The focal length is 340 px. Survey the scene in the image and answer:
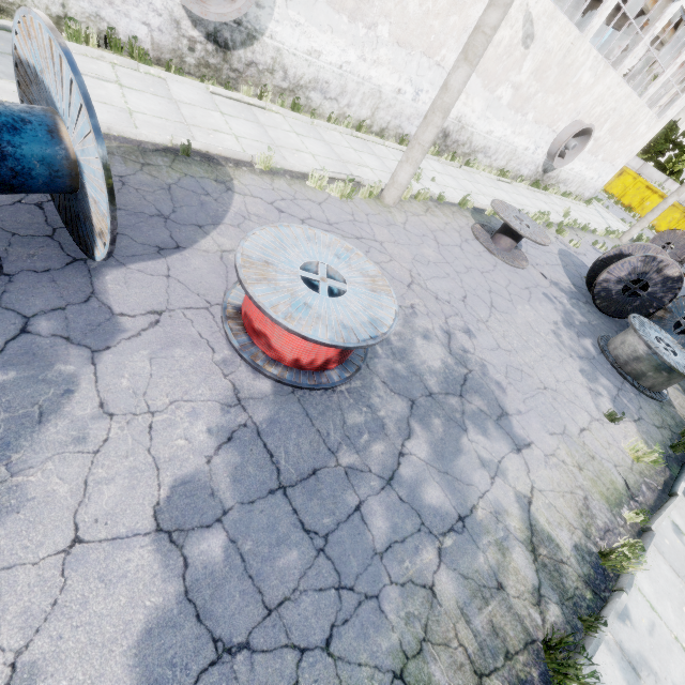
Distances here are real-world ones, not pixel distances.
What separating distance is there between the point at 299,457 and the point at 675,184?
51.0 meters

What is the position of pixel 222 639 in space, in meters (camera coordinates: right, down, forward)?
(-0.86, 2.12, 2.45)

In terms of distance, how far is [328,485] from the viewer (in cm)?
349

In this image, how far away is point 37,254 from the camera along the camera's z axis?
3.73 meters

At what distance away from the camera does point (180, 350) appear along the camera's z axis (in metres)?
3.73

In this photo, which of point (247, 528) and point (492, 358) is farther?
point (492, 358)

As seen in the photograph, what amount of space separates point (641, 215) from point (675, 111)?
15.3 m

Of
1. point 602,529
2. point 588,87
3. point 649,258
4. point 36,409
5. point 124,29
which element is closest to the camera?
point 36,409

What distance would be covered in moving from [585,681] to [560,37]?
18.1 m

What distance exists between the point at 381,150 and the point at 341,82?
88.5 inches

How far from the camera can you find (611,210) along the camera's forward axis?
93.9ft

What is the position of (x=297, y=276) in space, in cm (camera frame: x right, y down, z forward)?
(-53, -76, 396)

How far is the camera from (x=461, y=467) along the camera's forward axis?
4.39 meters

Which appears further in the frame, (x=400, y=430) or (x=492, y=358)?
(x=492, y=358)

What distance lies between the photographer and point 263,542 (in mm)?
2938

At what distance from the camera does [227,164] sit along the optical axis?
664cm

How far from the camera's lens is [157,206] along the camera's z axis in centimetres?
504

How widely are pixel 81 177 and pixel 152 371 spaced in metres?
1.94

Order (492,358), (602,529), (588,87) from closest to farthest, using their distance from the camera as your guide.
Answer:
(602,529) < (492,358) < (588,87)

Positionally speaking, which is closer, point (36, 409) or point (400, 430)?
point (36, 409)

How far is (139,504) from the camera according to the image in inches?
108

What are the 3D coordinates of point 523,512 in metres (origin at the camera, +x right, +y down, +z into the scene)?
(2.31, 2.16, 4.36)

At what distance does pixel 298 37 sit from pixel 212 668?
39.9 ft
